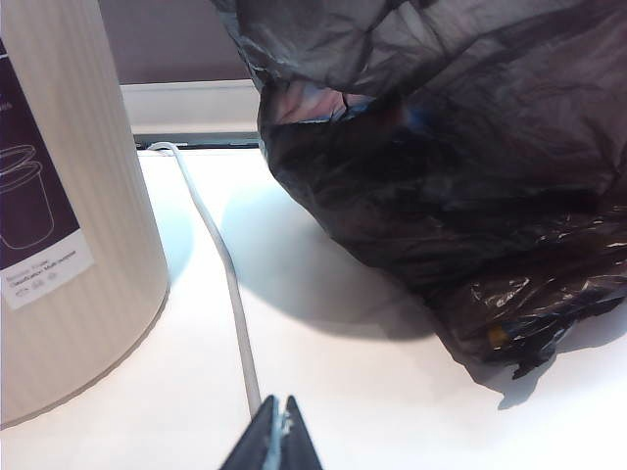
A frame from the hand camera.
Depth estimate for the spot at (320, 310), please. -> 0.30 metres
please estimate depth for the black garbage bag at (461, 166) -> 0.22 metres
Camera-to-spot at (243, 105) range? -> 0.58 metres
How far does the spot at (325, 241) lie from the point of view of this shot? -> 0.37 metres
